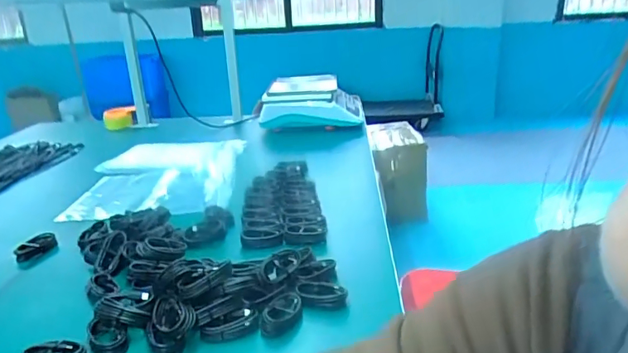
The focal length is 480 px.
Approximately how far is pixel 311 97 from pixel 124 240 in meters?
0.765

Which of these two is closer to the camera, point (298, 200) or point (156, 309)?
point (156, 309)

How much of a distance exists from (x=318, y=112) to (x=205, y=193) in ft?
1.557

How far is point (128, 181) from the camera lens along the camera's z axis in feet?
3.874

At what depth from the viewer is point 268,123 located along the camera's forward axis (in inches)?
54.76

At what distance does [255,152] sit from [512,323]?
1.106m

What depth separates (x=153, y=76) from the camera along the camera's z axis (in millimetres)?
2548

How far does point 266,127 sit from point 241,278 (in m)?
0.793

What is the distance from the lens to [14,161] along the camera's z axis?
4.094 ft

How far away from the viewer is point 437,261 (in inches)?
108.53

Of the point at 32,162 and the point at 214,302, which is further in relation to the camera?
the point at 32,162

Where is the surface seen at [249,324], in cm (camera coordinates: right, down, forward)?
(-8.2, 18.8, 60.9)

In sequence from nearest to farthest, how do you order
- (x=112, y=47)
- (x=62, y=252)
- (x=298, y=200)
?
1. (x=62, y=252)
2. (x=298, y=200)
3. (x=112, y=47)

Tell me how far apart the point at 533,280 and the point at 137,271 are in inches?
24.66

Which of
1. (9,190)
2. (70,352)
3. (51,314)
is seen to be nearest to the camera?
(70,352)

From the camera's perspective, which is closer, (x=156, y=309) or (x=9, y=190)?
(x=156, y=309)

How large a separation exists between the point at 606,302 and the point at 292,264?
58.1 centimetres

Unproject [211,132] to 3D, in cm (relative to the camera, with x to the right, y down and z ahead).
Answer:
(-31.2, -13.5, 146.1)

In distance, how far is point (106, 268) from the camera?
0.756 meters

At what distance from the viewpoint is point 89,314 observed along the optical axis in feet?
2.125

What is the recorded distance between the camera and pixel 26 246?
2.706 feet

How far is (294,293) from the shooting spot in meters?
0.660

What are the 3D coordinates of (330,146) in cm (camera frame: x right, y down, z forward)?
(4.3, -8.1, 127.8)
